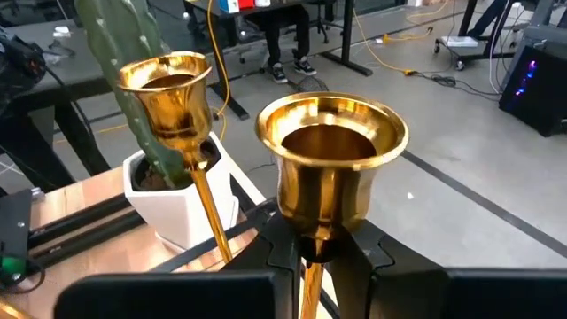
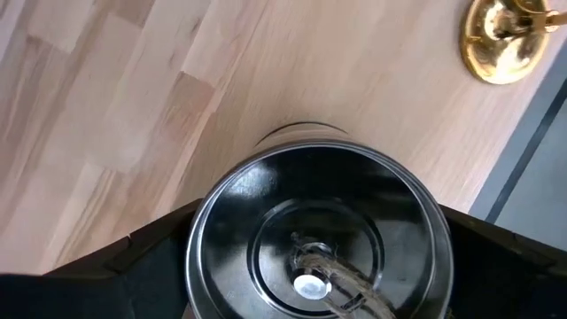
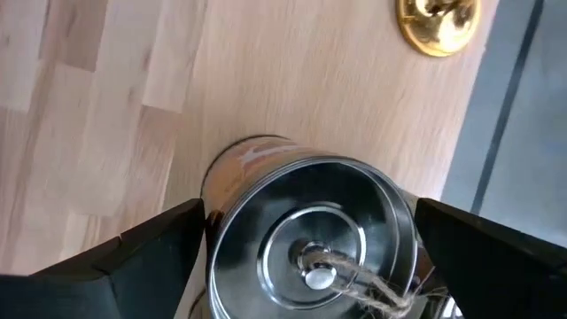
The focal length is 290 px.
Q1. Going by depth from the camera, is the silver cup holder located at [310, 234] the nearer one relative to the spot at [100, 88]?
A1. yes

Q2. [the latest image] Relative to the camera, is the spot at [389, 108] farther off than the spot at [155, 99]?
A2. no

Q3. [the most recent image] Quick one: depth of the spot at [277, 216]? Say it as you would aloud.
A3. ten centimetres

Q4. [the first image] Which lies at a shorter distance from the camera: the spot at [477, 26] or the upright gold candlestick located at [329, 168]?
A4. the upright gold candlestick located at [329, 168]

